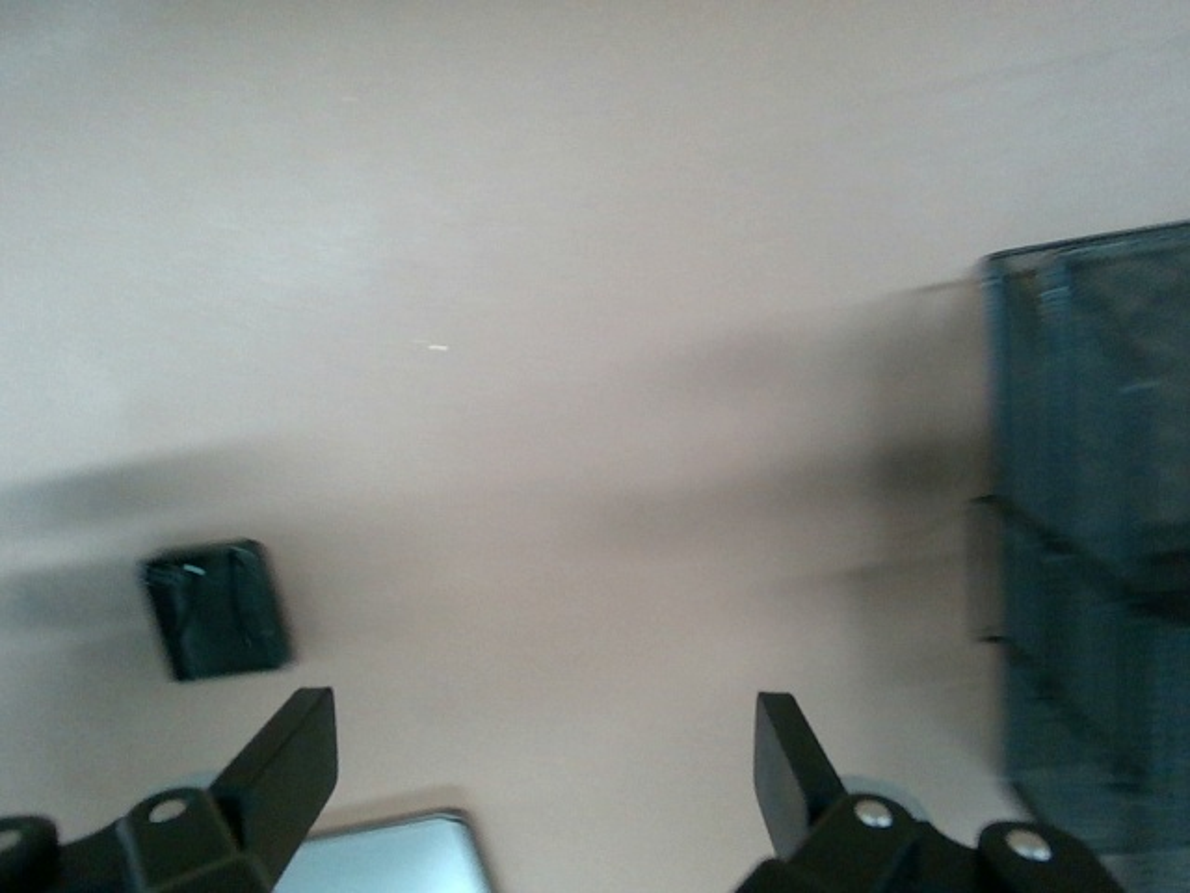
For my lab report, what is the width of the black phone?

8 centimeters

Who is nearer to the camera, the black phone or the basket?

The basket

